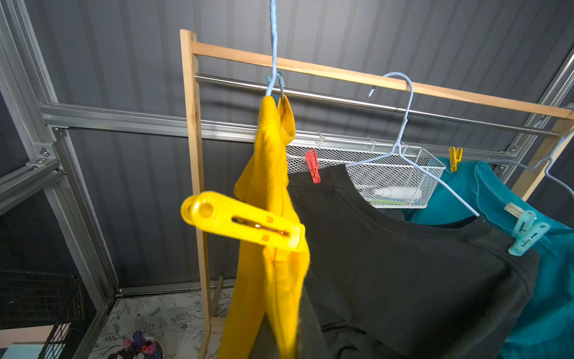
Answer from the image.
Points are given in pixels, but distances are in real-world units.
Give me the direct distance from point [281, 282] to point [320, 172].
282 mm.
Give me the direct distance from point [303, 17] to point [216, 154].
309 mm.
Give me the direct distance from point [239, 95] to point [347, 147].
267 mm.
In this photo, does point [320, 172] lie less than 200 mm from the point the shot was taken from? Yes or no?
No.
